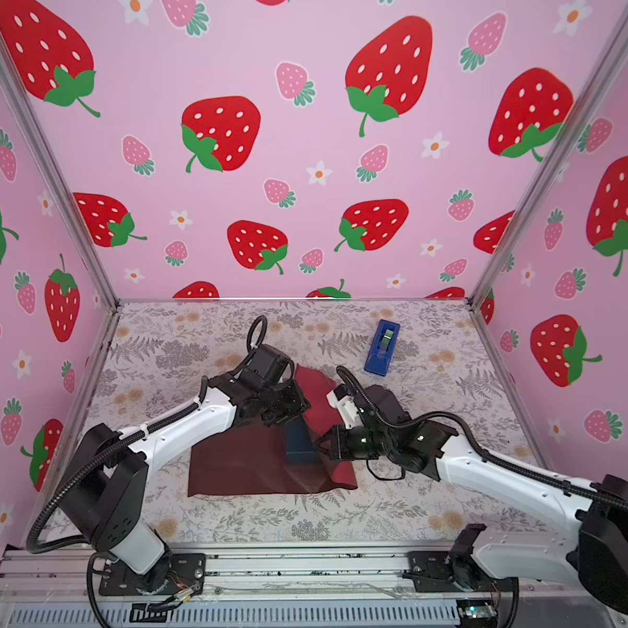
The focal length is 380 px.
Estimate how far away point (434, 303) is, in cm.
125.0
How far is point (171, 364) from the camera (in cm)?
108.1
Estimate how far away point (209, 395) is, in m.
0.603
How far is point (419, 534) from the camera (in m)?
0.803
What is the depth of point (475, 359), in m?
1.097
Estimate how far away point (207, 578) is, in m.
0.759
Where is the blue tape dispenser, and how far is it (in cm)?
(379, 356), 102.0 cm
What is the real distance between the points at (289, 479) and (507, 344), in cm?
76.2
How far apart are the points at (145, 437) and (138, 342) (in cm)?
70.3
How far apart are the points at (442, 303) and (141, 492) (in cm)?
109.9
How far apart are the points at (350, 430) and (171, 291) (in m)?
0.784
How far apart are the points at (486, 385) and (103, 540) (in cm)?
98.6
